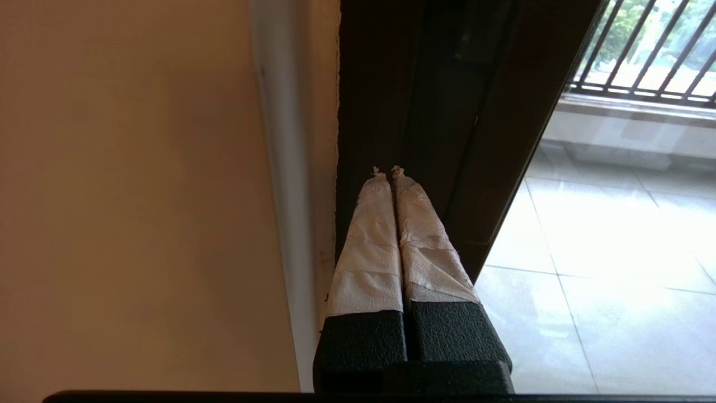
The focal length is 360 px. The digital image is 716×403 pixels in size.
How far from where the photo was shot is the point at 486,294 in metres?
1.22

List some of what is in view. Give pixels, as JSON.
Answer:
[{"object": "tall dark-framed glass balcony door", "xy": [447, 140]}]
